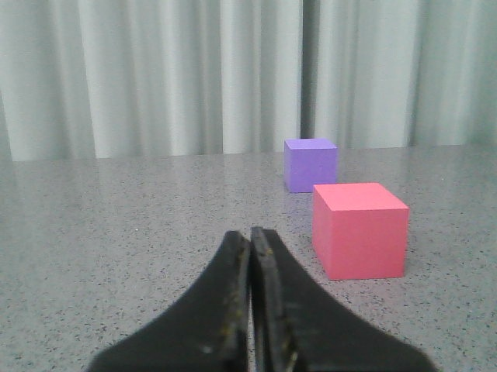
- For a narrow frame that holds only half the photo, right or left, which half should go in so the red-pink block at (359, 218) is included?
- right
- Rotating the image by a half turn, which half holds the red-pink block at (359, 218), left or right?
- left
